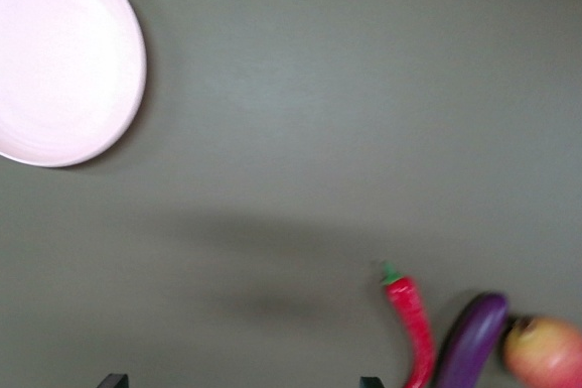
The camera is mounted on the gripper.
Q1. In a left-right flipped copy of this image, is the purple eggplant to the left or right of the gripper?
A1. Left.

Q2. Does moving the red chili pepper located at [402, 291] a short way to the right in the image take it farther from the red apple-like fruit located at [545, 348]?
A2. No.

Q3. Suppose the picture is rotated 180 degrees. Which side of the gripper would the red apple-like fruit located at [545, 348] then be on, right or left?
A3. Left.

